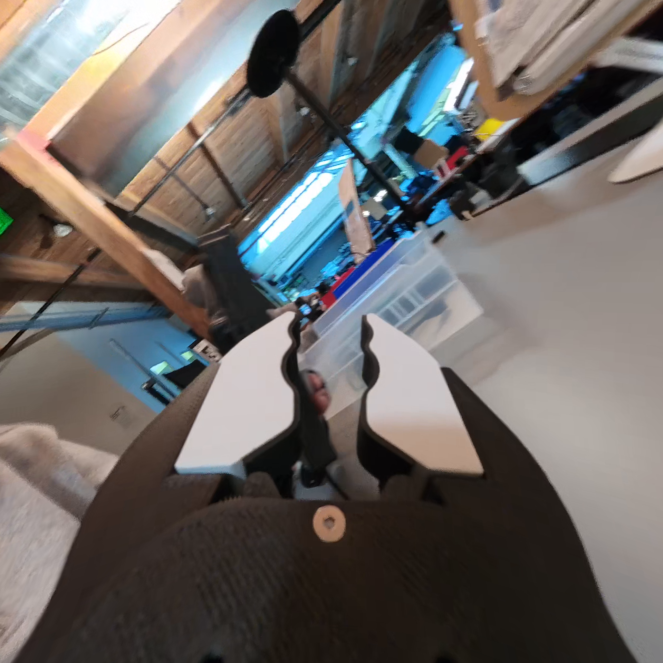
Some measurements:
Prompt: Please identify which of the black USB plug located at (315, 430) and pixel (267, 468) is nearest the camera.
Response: Pixel (267, 468).

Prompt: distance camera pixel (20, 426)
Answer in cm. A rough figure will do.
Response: 34 cm.

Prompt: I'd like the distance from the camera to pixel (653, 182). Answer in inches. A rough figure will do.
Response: 10 in.

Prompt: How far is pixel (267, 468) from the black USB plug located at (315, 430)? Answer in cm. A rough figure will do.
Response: 14 cm.

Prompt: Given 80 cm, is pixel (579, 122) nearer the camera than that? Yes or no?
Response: No.

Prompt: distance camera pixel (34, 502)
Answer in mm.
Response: 282 mm.

